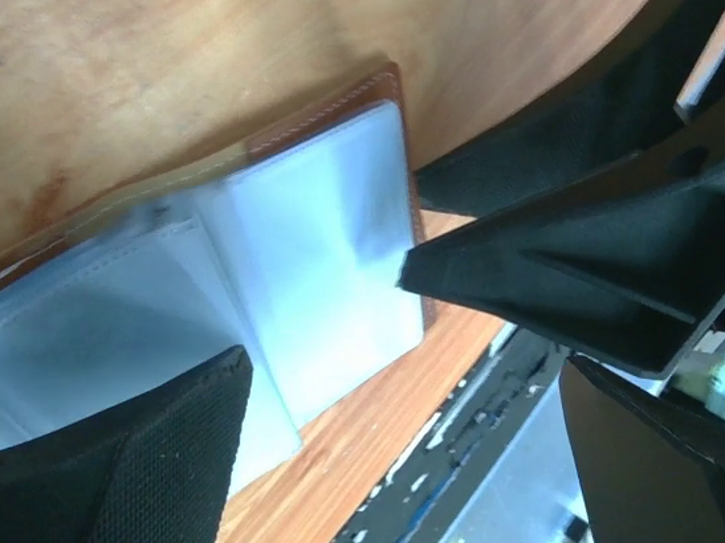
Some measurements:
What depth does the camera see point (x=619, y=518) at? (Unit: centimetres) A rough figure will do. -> 10 centimetres
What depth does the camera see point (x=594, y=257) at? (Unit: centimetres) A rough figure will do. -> 15 centimetres
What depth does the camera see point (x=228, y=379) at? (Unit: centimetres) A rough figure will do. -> 13 centimetres
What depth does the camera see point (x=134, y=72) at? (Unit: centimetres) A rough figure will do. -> 12 centimetres
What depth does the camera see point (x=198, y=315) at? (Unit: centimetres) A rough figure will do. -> 14 centimetres
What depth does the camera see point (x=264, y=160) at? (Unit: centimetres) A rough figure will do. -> 15 centimetres
